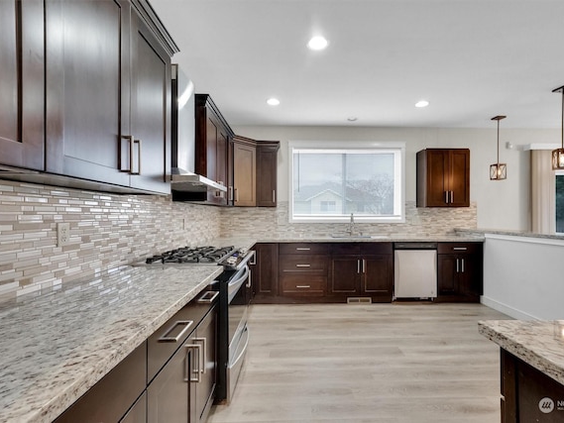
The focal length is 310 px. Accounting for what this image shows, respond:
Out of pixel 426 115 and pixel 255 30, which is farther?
pixel 426 115

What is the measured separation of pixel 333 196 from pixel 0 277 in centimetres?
427

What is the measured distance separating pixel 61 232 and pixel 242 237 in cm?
313

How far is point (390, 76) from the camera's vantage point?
9.97 ft

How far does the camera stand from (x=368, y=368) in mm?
2441

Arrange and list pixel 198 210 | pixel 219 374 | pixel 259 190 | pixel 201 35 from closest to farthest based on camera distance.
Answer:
pixel 219 374, pixel 201 35, pixel 198 210, pixel 259 190

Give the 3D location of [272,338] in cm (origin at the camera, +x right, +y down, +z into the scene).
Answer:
(-9, 124, 307)

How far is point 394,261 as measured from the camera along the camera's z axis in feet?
13.9

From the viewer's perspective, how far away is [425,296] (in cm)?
420

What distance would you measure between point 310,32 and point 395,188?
3.25 m

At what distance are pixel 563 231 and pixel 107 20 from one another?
21.4 feet

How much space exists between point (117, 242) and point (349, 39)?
2.20 metres

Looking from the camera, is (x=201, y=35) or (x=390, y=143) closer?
(x=201, y=35)

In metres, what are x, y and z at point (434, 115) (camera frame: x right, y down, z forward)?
(2.11, -1.32, 4.22)

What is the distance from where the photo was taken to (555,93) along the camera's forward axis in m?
3.40

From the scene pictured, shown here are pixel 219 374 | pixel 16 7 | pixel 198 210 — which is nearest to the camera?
pixel 16 7

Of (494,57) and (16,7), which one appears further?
(494,57)

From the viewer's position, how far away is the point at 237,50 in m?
2.60

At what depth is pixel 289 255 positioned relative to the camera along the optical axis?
169 inches

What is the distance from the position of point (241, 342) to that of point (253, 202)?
7.70ft

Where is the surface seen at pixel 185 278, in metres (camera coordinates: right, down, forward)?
(-0.48, 0.34, 1.59)

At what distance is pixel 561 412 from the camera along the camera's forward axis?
2.05ft

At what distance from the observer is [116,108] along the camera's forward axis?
1.32 meters
